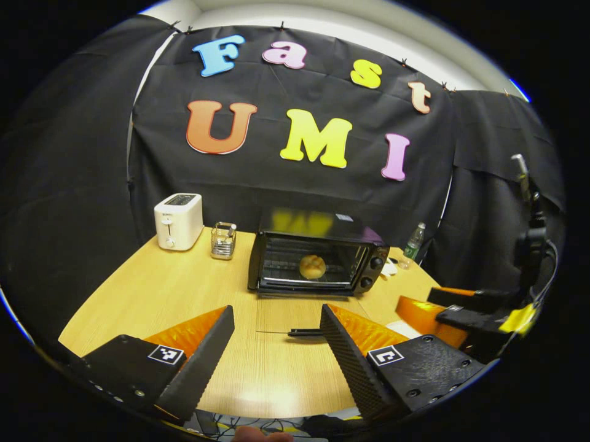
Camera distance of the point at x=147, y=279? Approx. 36.8 cm
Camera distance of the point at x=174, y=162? Approx. 68.9 cm
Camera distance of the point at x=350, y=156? Approx. 84.0 cm
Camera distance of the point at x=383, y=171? Approx. 87.1 cm
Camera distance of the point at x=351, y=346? Approx. 8.0 cm
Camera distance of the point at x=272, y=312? Approx. 37.7 cm
